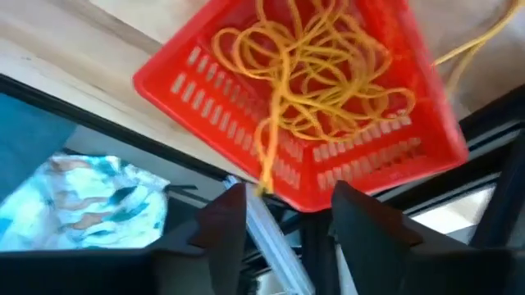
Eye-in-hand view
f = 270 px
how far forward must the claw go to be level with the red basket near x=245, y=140 About 6.9 cm
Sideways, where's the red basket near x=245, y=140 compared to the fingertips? Left by 2.5 cm
